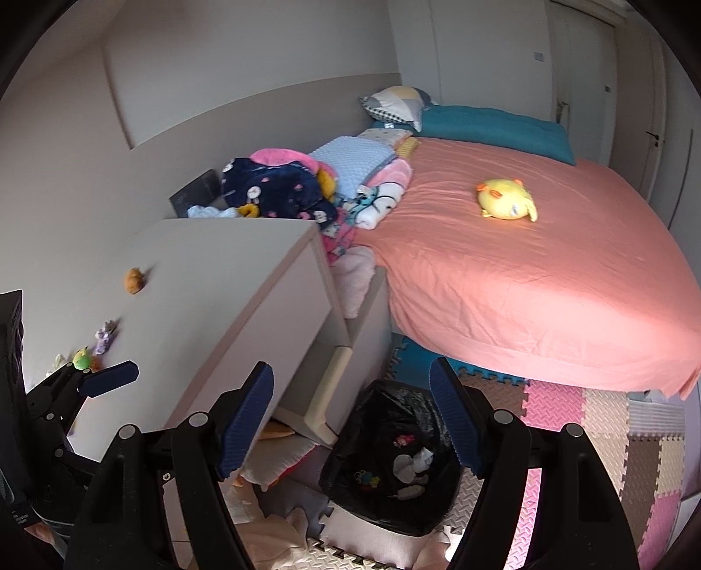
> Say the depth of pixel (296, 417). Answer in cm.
52.3
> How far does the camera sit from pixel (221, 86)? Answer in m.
0.576
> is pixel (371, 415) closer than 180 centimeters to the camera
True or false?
true
